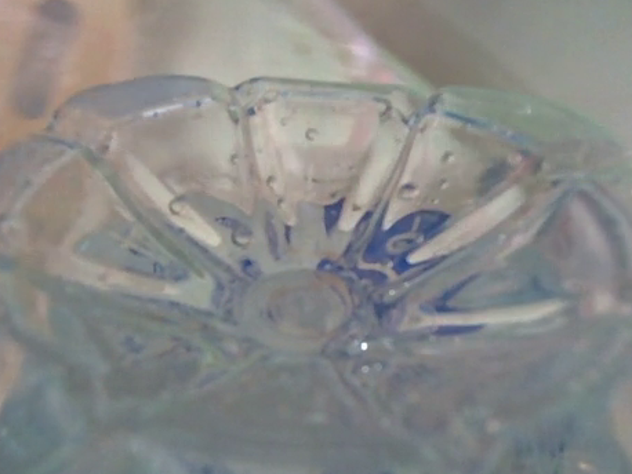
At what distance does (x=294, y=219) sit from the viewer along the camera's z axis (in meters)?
0.18

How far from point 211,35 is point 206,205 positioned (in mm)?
64

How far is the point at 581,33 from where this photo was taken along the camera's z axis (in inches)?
14.67

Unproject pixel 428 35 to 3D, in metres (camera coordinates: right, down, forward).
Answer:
(0.093, -0.168, 0.463)

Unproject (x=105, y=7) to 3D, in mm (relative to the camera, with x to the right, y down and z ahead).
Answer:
(-139, -152, 356)

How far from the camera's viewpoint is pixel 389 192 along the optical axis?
0.622 ft

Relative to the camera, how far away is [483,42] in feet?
1.39

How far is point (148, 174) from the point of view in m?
0.17

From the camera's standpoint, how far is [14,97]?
36.6 centimetres

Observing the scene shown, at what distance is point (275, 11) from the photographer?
224 mm

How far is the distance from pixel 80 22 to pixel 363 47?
8.37 inches

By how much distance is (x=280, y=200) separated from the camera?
18.3 centimetres

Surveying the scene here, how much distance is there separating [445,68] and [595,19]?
11.2 centimetres

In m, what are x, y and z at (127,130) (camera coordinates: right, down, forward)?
(-0.061, -0.034, 0.173)

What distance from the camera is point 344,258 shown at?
0.604 feet

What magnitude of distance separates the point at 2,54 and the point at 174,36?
0.24 metres

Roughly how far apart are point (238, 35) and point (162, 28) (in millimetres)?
34
